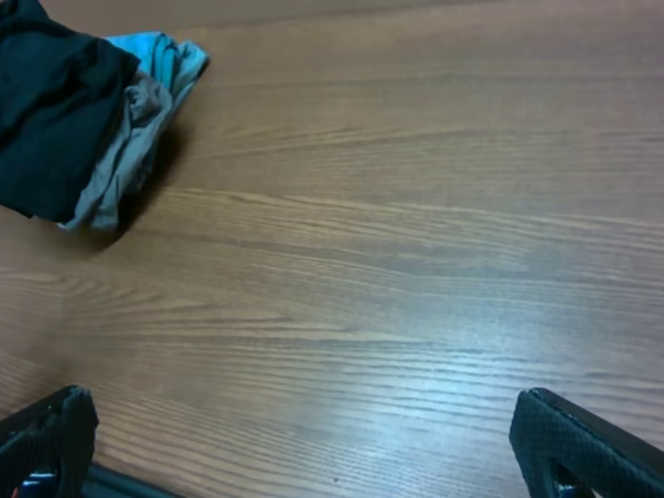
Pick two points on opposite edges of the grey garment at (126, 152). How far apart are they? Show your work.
Real size ≈ 22.5 cm
Edges: (91, 226), (160, 84)
Apparent size = √((160 - 91)² + (226 - 84)²) = 158 px
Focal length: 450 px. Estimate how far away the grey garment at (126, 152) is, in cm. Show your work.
Distance from the camera = focal length · real size / apparent size = 450 · 22.5 / 158 = 64.1 cm
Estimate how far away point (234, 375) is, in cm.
50.4
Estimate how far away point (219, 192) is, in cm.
64.5
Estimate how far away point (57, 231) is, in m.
0.70
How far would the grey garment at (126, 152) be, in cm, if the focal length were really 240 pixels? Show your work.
Distance from the camera = focal length · real size / apparent size = 240 · 22.5 / 158 = 34.2 cm
